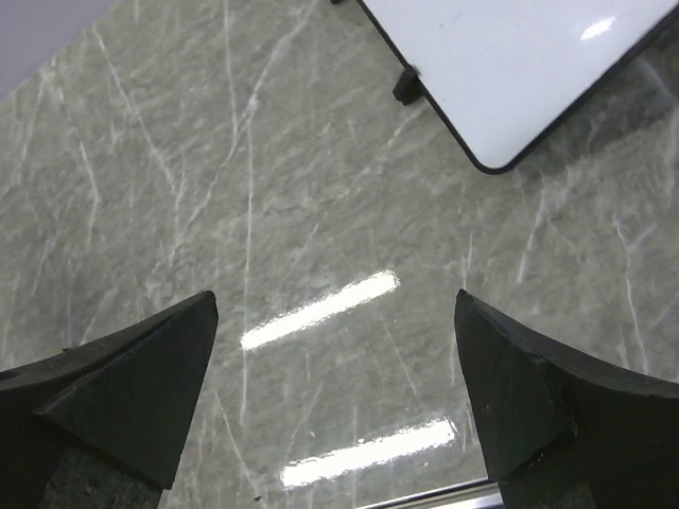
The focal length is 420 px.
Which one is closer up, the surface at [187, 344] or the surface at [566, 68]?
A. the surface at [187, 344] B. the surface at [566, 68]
A.

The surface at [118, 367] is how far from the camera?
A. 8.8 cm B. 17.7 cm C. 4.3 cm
A.

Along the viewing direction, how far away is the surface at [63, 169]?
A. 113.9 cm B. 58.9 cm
B.

